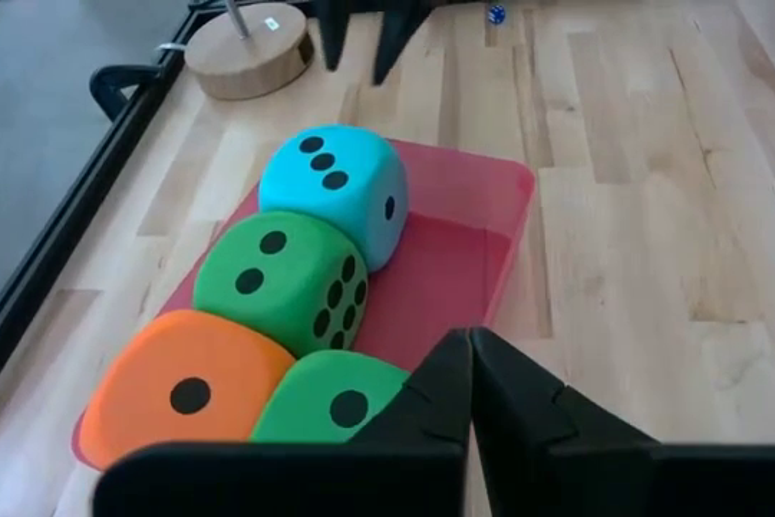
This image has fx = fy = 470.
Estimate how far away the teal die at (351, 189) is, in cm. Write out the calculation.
True span ≈ 10.0 cm
Edges: (279, 150), (405, 219)
Apparent span = √((405 − 279)² + (219 − 150)²) = 144 px
Distance from the camera = focal length × true span ÷ apparent span = 470 × 10.0 ÷ 144 = 32.6 cm
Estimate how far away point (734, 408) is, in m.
0.266
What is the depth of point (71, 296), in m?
0.375
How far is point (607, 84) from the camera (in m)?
0.439
